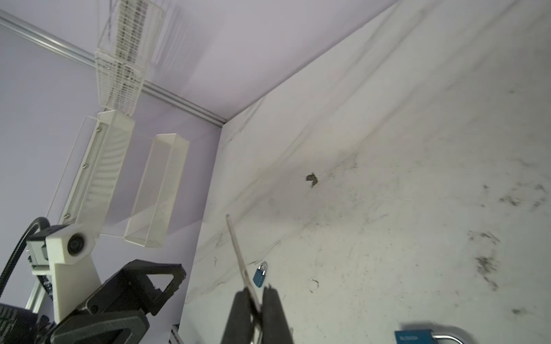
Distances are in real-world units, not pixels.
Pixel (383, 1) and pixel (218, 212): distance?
about 0.635 m
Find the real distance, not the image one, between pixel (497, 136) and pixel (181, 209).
about 0.822 m
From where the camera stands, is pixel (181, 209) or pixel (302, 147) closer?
pixel (302, 147)
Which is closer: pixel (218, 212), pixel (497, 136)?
pixel (497, 136)
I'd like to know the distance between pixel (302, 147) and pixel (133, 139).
about 0.594 m
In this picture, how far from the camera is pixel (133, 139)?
about 0.740 m
